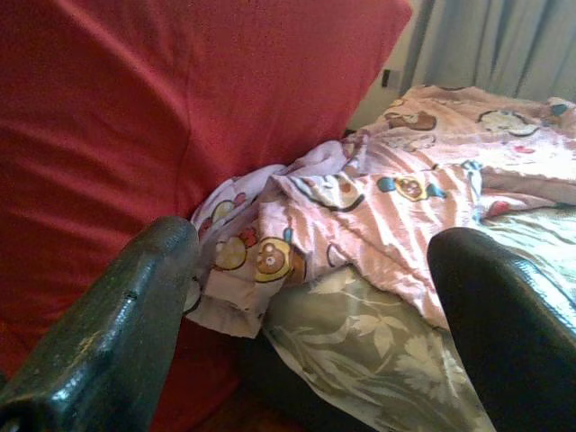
Work out whether pixel [328, 163] or pixel [53, 245] is the more distant one.
Pixel [328, 163]
What's the depth of pixel [397, 399] in this frame (meters)?
Approx. 0.542 m
I want the one farther from the camera, pixel [328, 265] or pixel [120, 121].
Pixel [328, 265]
closer to camera: pixel [183, 106] or pixel [514, 136]?
Pixel [183, 106]
